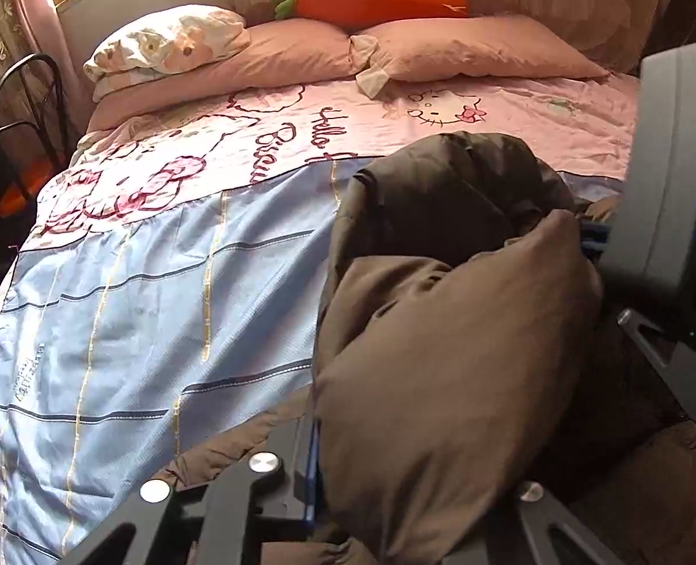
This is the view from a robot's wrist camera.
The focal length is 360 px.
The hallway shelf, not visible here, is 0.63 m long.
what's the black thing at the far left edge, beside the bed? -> It looks like a chair with a black curved metal frame.
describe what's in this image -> A gripper is holding a puffy brown garment over a bed with a pink and blue cover and several pillows at the far end.
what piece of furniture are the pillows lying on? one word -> Bed
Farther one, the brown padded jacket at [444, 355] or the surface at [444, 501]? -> The brown padded jacket at [444, 355] is deeper.
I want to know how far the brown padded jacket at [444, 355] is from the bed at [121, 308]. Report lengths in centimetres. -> Straight line: 38.4 cm.
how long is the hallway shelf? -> 0.63 m
